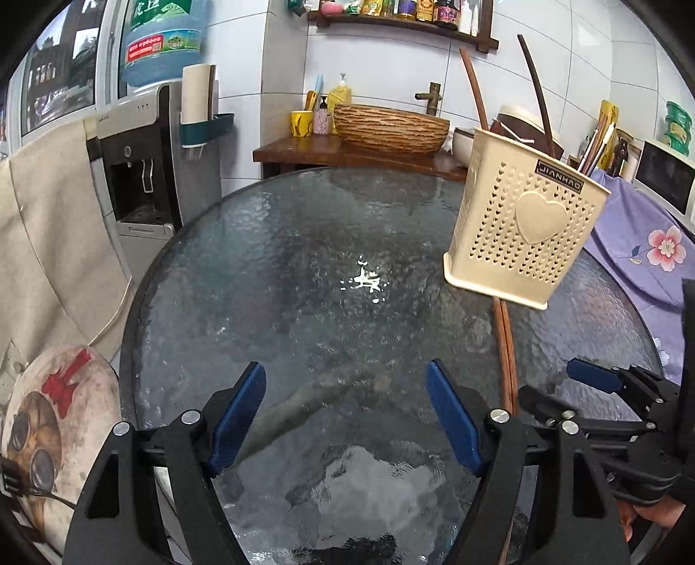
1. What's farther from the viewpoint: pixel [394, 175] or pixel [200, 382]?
Given pixel [394, 175] and pixel [200, 382], the farther one from the lens is pixel [394, 175].
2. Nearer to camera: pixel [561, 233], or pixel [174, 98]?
Weighing pixel [561, 233] against pixel [174, 98] for camera distance, the nearer is pixel [561, 233].
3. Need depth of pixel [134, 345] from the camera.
The range from the camera to pixel [134, 345] is 16.8 cm.
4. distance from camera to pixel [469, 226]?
The depth of pixel [469, 226] is 21.8 cm.
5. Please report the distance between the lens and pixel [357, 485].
The photo places pixel [357, 485] at a depth of 12.1 cm.
